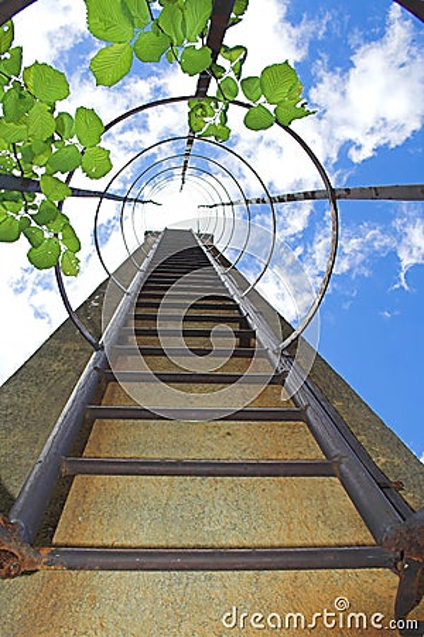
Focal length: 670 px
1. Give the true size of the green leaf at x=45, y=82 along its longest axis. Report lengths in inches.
3.0 in
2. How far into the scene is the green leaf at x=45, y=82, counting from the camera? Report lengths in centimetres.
102.2 cm
